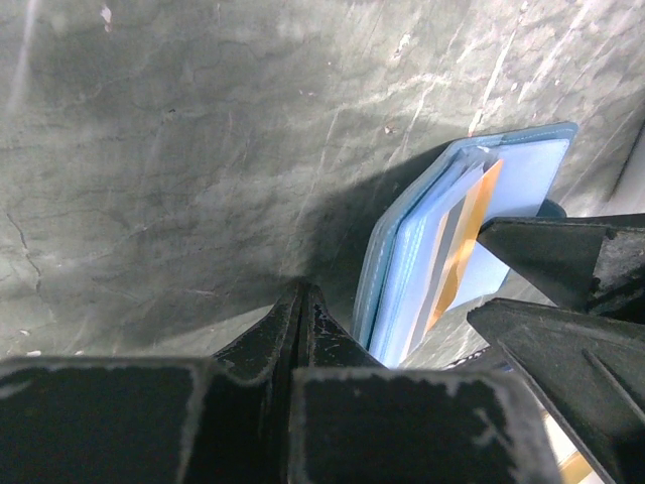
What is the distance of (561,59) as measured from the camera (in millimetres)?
157

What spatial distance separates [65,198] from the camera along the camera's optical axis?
8.9cm

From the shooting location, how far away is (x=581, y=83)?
17.4 centimetres

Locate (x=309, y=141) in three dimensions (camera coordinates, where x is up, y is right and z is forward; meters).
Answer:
(0.030, -0.003, 0.116)

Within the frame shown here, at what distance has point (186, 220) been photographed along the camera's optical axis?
10.9 cm

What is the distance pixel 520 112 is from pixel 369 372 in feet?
0.54

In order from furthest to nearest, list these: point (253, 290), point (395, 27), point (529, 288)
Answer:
point (529, 288) > point (253, 290) > point (395, 27)

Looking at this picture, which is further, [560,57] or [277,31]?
[560,57]

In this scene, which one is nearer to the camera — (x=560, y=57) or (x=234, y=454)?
(x=234, y=454)

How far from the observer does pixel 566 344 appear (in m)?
0.13

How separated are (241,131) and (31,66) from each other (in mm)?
45

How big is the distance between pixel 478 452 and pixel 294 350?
6.0 centimetres

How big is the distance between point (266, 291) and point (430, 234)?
0.201 feet

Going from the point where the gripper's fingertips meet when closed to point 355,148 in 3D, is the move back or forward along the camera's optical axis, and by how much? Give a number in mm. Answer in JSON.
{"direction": "back", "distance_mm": 23}

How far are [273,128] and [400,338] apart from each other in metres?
0.10

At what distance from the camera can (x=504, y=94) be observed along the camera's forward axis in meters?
0.15

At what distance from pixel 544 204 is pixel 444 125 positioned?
97 millimetres

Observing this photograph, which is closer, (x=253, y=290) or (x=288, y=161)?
(x=288, y=161)

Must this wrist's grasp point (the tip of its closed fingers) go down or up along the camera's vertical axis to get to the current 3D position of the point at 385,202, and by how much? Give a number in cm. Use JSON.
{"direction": "up", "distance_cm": 3.5}

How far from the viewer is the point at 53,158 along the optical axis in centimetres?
8.3

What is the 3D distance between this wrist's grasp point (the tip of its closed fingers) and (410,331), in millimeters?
43

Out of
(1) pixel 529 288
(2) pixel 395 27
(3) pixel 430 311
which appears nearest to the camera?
(2) pixel 395 27

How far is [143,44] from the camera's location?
0.08m

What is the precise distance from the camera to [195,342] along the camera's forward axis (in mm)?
139

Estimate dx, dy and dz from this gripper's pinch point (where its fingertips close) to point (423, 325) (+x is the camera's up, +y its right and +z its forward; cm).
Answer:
(-1.7, 4.4, 2.7)

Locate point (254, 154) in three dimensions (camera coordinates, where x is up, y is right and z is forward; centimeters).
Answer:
(2.5, -1.8, 10.8)

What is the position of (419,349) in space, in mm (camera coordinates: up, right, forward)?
(-67, 63, 253)
